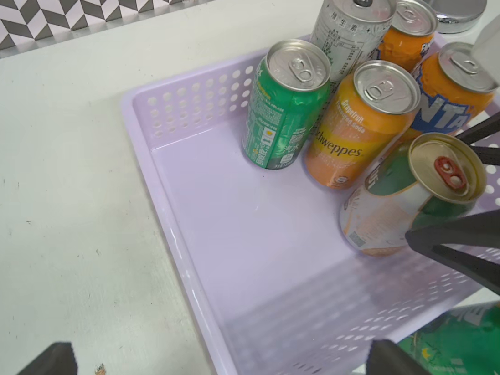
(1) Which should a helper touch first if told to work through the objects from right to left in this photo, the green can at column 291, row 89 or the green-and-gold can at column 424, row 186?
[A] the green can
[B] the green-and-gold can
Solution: [B]
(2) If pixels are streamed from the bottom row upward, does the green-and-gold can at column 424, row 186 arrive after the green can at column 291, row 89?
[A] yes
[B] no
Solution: [B]
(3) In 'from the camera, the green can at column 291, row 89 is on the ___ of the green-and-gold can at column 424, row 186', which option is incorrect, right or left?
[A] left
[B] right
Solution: [B]
